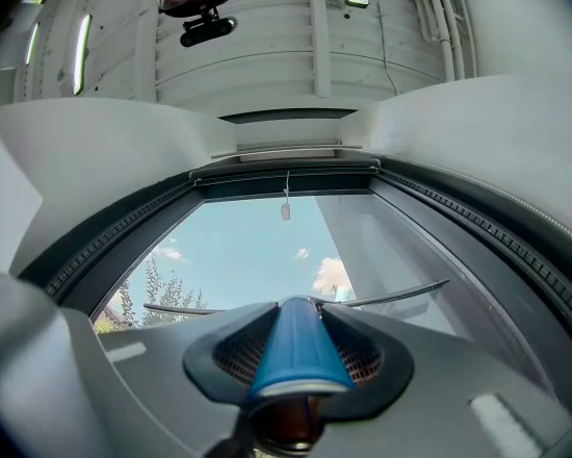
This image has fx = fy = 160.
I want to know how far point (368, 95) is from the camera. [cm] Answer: The camera is 109.3 centimeters from point (368, 95).
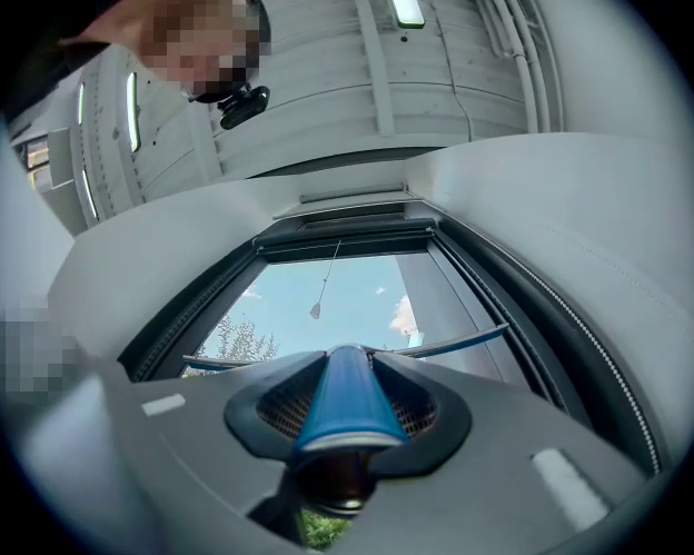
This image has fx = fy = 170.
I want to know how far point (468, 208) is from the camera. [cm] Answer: The camera is 38.5 centimeters from point (468, 208).
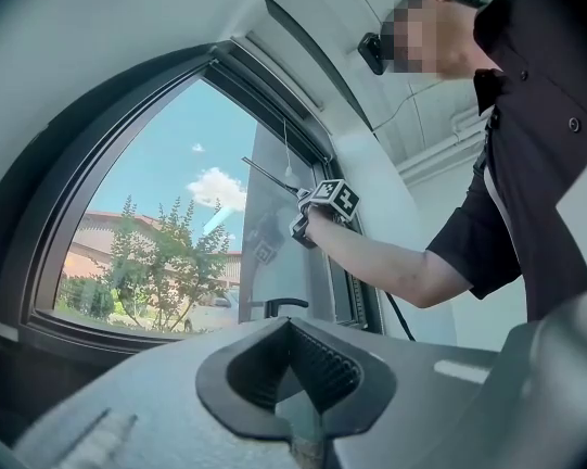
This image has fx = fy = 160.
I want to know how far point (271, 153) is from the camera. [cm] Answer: The camera is 61.4 centimeters from point (271, 153).
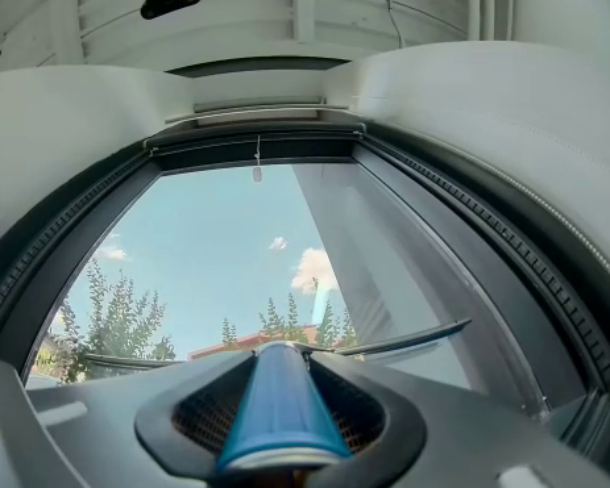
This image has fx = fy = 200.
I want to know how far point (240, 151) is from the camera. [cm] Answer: The camera is 55.4 centimeters from point (240, 151).
